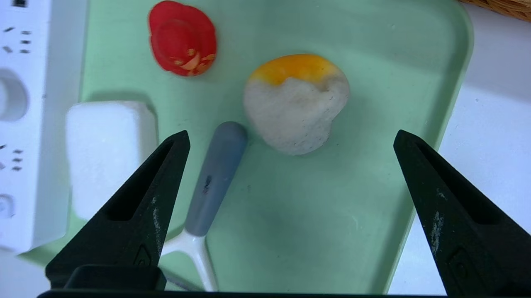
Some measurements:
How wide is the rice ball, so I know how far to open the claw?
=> My estimate is 0.056 meters.
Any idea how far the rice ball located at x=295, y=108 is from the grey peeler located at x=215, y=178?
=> I get 0.076 meters.
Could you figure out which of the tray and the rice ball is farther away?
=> The more distant is the tray.
